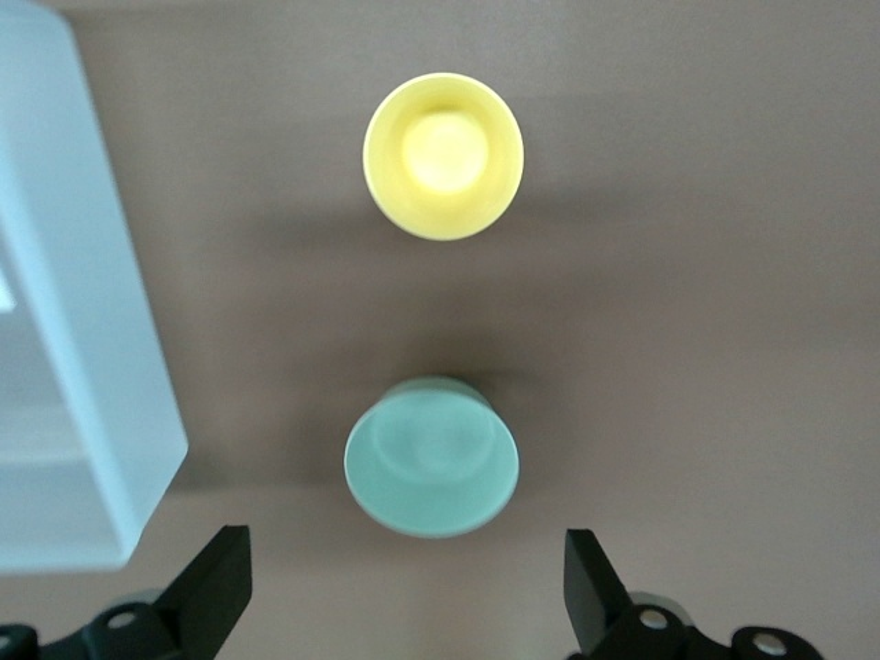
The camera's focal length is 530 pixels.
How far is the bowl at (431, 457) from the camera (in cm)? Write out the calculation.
Real size ≈ 11.7 cm
Edge pixels: (371, 516), (493, 409)
Size in pixels = √((493 - 371)² + (516 - 409)²) = 162 px
Distance from the camera = focal length × real size / size in pixels = 530 × 11.7 / 162 = 38.3 cm
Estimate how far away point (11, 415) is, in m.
0.401
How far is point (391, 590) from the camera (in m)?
0.475
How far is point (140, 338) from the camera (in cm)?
35.6
